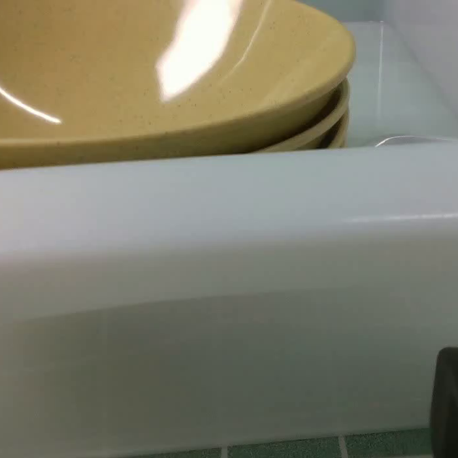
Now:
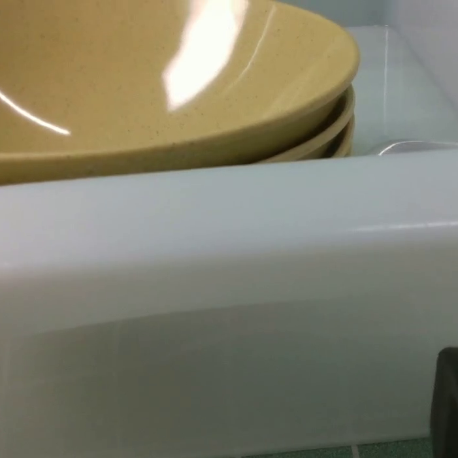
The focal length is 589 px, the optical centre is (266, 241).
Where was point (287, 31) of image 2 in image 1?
[282, 23]
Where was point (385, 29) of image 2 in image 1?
[380, 25]
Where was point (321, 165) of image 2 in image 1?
[318, 155]
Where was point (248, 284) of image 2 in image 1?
[243, 273]
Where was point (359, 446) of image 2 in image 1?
[346, 437]
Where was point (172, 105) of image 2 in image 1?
[165, 96]
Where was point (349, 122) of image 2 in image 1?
[343, 114]
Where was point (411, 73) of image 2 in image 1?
[406, 69]
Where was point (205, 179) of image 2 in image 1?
[200, 168]
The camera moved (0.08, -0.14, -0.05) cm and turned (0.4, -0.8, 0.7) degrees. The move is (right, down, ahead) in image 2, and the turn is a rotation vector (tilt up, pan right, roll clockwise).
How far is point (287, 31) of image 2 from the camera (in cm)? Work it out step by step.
Match in image 1: (282, 23)
Lens distortion: small
Without the rotation = (282, 23) rotated by (-0.4, 0.8, -0.7) degrees = (288, 27)
Disparity in y = 27 - 31 = -4 px, too small to triangulate
Depth by eye ~ 29.6 cm
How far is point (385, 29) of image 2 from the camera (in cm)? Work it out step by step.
Match in image 1: (380, 25)
Lens distortion: small
Without the rotation = (380, 25) rotated by (-0.4, 0.8, -0.7) degrees = (386, 28)
Disparity in x = 386 - 385 = 1 px, too small to triangulate
Depth by eye ~ 60.9 cm
